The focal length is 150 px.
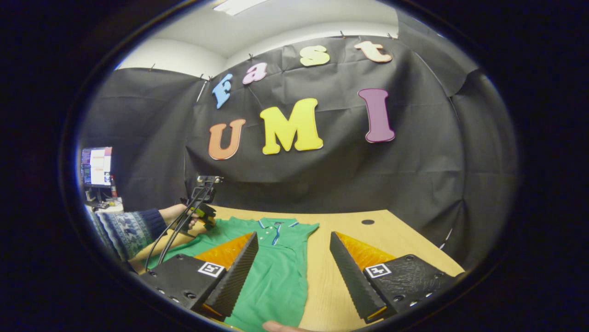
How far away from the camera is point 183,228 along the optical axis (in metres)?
0.32

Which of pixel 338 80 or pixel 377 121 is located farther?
pixel 338 80

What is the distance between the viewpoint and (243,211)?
2.568 ft

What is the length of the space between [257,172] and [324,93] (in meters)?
0.63

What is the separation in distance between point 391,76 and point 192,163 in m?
1.52

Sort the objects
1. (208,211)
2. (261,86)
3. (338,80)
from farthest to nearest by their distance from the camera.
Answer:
(261,86), (338,80), (208,211)

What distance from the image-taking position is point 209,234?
0.43m

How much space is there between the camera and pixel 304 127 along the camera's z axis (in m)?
0.73

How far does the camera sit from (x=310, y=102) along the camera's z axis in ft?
2.34

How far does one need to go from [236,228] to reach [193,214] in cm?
19.5

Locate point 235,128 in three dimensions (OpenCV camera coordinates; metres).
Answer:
(-0.408, -0.314, 0.901)

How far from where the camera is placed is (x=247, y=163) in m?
0.86

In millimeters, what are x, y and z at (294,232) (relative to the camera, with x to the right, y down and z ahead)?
(-5, 251, 479)

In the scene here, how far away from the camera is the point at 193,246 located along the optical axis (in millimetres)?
334

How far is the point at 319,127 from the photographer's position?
69.7 cm

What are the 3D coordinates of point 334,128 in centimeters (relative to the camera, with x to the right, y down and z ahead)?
(18.5, -22.6, 66.4)

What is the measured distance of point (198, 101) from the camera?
1.06 metres

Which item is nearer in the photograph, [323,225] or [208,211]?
[208,211]

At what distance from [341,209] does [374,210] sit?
173 mm

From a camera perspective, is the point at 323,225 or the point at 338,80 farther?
the point at 338,80

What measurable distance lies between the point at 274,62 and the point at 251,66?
0.24 m

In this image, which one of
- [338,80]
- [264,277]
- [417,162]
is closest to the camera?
[264,277]

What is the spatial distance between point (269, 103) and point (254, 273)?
0.93 metres
